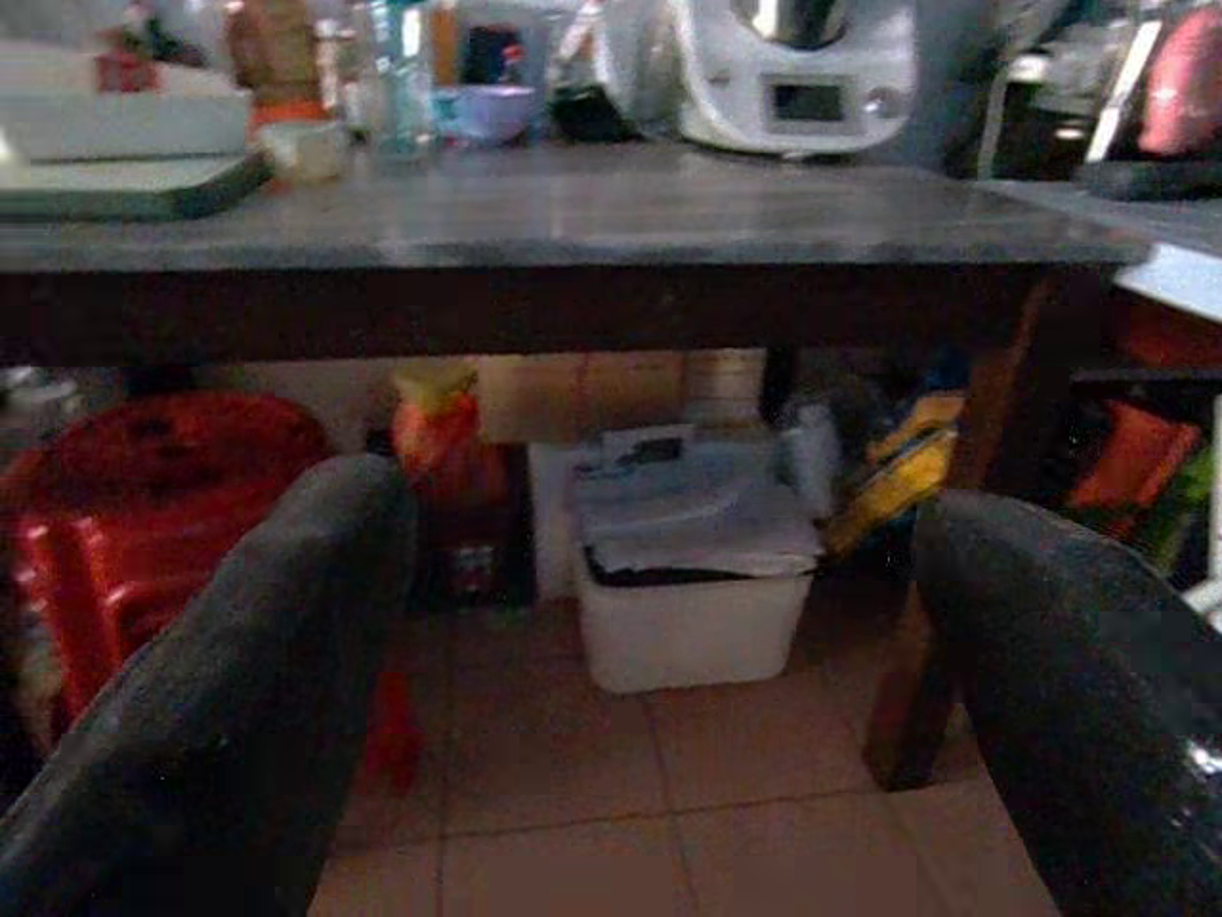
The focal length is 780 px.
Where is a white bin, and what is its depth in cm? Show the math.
Pixel: (688, 591)
Edges: (579, 619), (791, 642)
Size in the image = √((791 - 579)² + (642 - 619)²) = 213 px
Real size ≈ 30.7 cm
Distance from the camera = focal length × real size / size in the image = 780 × 30.7 / 213 = 112.4 cm
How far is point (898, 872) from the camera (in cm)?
90.1
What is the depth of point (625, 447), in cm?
113.3
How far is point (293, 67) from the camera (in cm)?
96.3
